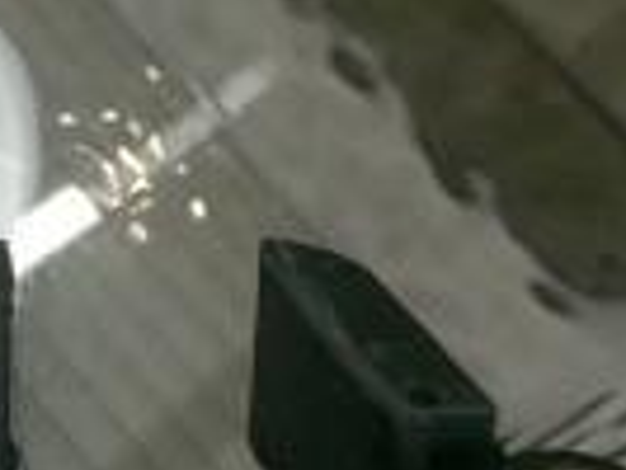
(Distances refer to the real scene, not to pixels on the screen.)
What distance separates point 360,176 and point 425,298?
0.107 ft

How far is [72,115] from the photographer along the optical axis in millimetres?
224

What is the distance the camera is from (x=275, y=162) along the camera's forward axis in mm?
243

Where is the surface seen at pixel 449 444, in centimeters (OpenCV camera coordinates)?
(0.9, 1.5, 7.7)

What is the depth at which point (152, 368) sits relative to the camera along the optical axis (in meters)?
0.207

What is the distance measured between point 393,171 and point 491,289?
0.036 m

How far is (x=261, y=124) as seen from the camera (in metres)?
0.246

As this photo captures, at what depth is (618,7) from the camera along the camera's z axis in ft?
0.709

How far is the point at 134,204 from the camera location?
22.1 cm

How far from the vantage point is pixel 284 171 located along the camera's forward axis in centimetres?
24.4

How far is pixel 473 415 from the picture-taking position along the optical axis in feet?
0.255

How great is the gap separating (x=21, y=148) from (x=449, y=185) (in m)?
0.105

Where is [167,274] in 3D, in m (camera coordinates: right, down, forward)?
(-0.031, 0.008, 0.218)

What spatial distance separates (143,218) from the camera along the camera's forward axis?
221mm

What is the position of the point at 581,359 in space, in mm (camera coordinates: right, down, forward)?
(60, 29, 259)
